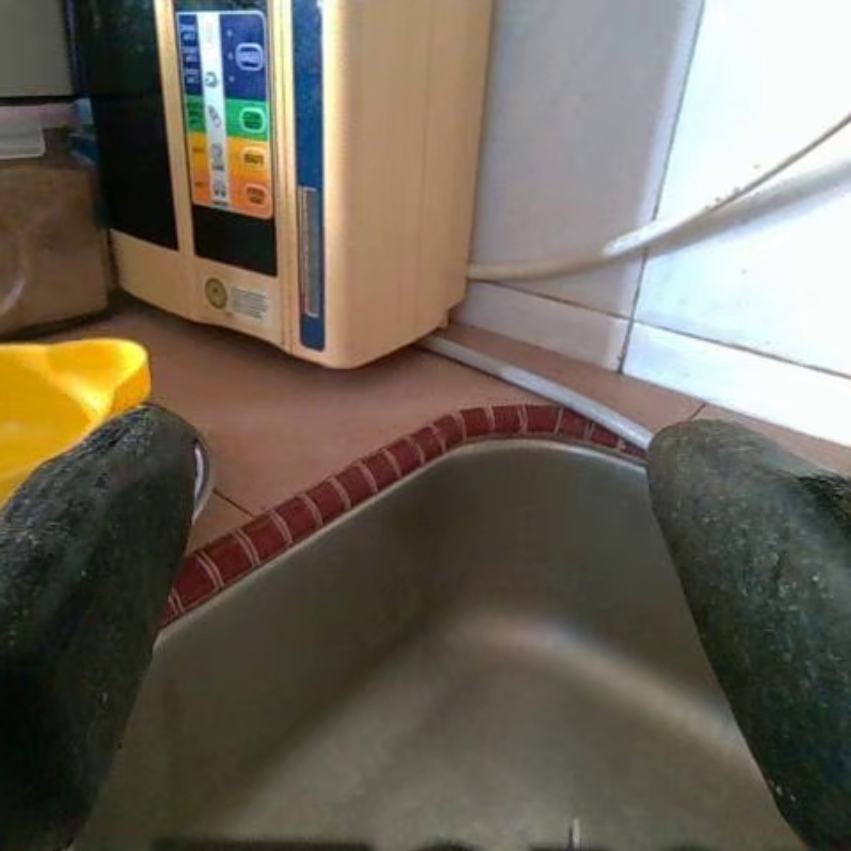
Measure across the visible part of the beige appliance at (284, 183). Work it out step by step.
True size ≈ 24.0 cm
Edge pixels: (105, 183), (474, 183)
Apparent size = 474 - 105 = 369 px
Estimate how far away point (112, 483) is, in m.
0.074
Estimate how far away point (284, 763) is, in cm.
34.1
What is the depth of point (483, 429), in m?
0.390
